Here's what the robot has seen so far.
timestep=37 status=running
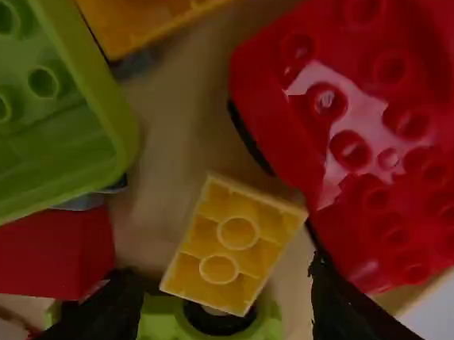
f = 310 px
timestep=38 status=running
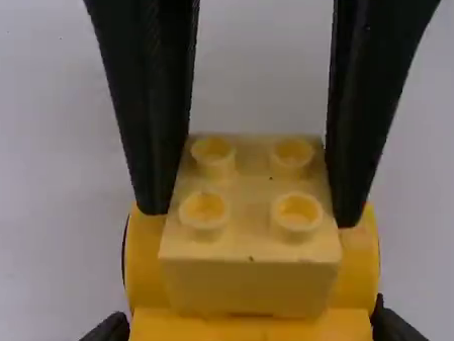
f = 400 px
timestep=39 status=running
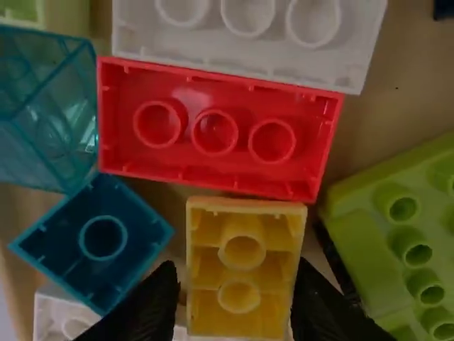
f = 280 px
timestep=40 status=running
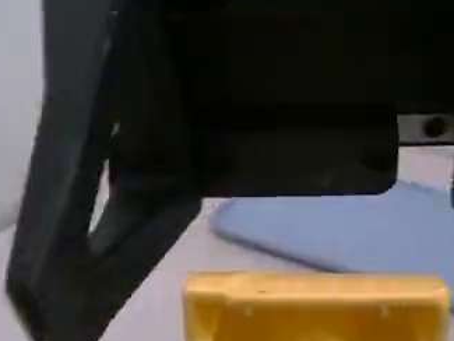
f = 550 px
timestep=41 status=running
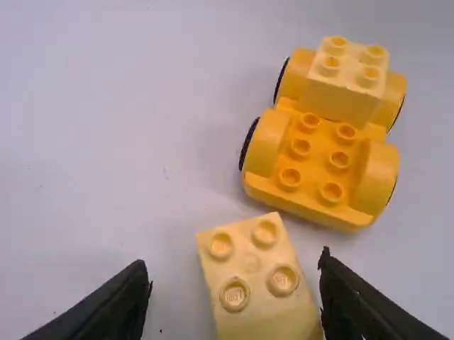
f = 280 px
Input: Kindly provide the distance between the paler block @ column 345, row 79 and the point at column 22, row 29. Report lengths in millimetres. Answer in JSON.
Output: {"value_mm": 222}
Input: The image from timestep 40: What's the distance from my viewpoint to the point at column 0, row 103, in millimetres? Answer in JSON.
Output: {"value_mm": 584}
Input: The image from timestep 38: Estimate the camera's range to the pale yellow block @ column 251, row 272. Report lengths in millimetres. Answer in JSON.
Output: {"value_mm": 69}
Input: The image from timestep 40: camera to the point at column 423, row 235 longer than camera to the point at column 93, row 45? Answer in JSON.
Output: {"value": true}
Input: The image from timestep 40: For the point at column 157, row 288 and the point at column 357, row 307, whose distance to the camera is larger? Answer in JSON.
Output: {"value": "point at column 157, row 288"}
